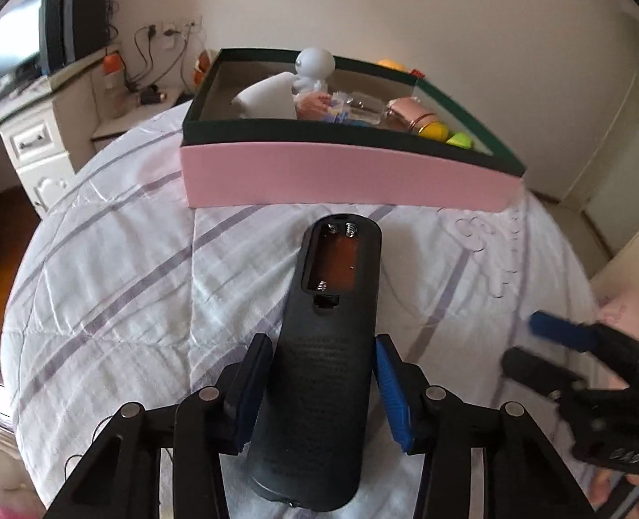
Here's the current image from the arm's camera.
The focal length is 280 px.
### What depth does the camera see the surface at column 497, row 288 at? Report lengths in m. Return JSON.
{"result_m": 0.171}

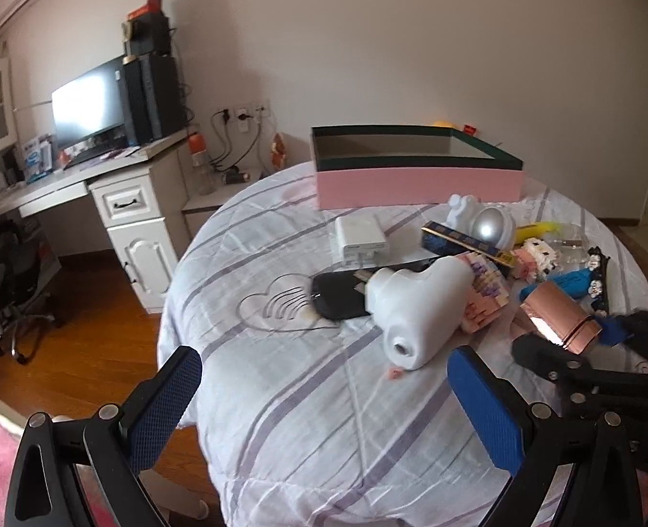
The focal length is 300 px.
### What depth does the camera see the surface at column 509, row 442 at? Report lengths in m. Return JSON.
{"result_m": 0.058}

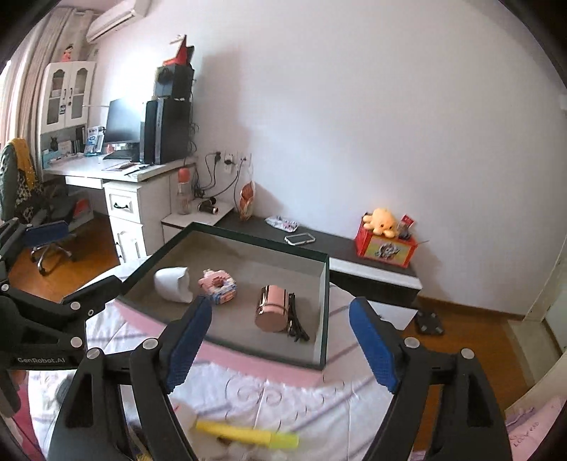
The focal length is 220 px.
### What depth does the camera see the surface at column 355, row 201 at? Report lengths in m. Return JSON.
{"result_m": 1.220}

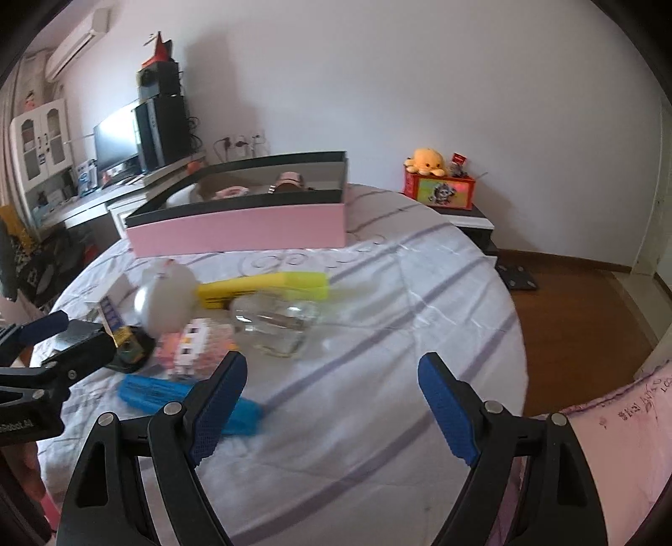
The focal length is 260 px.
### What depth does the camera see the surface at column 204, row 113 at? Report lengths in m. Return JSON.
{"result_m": 1.057}

